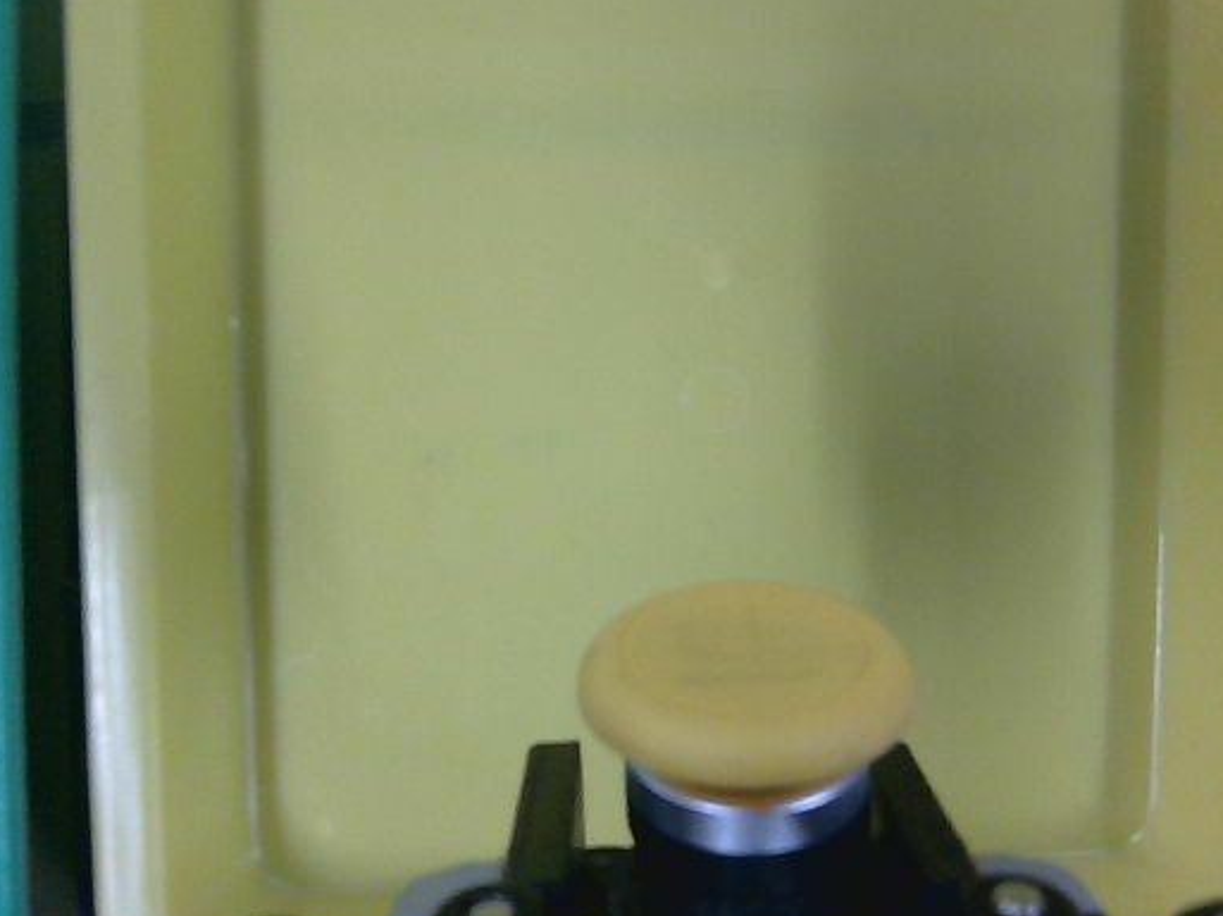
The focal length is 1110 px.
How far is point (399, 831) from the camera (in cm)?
25.8
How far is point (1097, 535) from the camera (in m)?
0.26
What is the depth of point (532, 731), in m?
0.26
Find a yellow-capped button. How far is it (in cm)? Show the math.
Location: (740, 690)
Endpoints: (580, 691), (911, 691)
Span in the image = 911 - 580 = 331 px
Real span ~ 4.1 cm
Depth = focal length * real span / span in the image = 1110 * 4.1 / 331 = 13.7 cm
